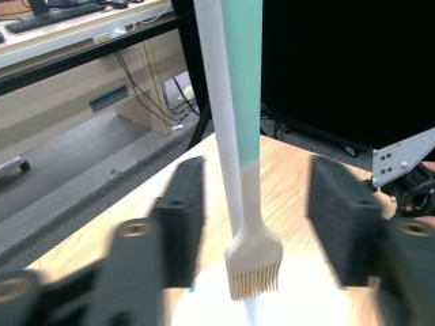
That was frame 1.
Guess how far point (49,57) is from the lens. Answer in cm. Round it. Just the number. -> 119
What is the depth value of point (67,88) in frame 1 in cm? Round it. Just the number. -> 132
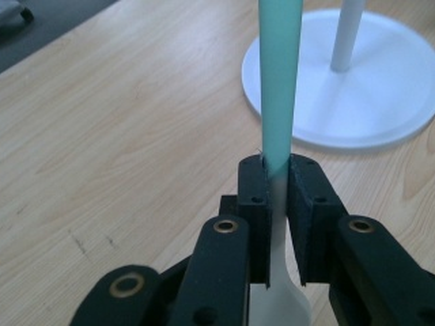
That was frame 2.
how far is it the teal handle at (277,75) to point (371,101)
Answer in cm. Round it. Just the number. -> 24
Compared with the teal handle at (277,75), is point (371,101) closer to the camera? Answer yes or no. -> no
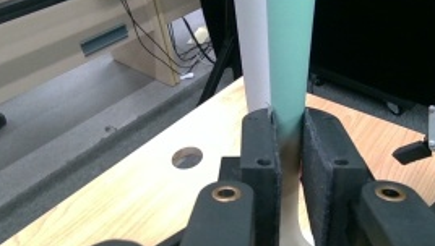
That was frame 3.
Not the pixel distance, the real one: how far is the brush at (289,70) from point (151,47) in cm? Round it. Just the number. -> 167
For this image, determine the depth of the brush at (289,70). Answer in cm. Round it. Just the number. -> 9
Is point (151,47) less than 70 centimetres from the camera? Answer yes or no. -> no
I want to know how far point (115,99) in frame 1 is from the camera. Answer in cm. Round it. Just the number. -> 151
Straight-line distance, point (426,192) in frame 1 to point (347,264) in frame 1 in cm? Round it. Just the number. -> 29
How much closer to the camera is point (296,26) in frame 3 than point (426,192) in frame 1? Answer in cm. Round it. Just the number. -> 22
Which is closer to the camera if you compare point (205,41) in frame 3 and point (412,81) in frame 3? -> point (412,81) in frame 3
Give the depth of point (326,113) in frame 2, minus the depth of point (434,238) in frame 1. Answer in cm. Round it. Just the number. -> 21
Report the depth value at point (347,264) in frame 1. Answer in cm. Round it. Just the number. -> 8
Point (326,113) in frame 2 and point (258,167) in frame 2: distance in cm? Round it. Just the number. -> 21
